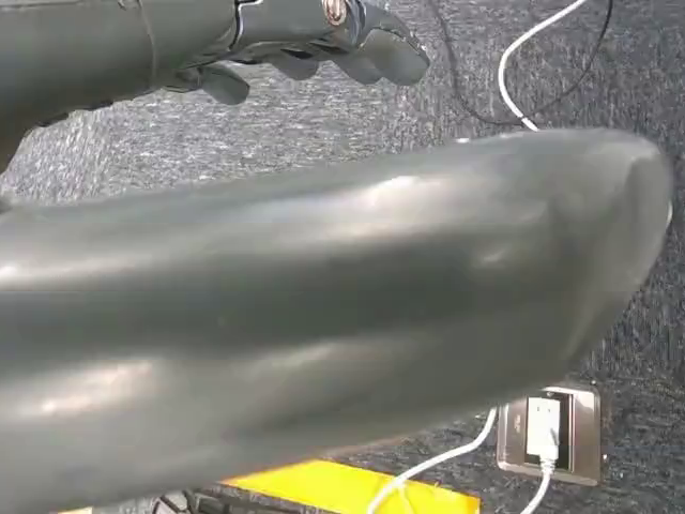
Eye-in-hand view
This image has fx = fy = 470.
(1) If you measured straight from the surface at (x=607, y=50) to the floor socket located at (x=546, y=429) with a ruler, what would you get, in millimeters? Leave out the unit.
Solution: 515
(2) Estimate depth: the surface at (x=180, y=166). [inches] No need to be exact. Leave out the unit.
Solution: 28
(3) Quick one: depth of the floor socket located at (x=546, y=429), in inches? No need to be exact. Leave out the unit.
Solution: 21
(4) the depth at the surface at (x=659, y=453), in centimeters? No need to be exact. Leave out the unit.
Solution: 52
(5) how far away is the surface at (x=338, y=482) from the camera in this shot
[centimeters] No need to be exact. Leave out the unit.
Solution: 57
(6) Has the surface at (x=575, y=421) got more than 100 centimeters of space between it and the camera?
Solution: no
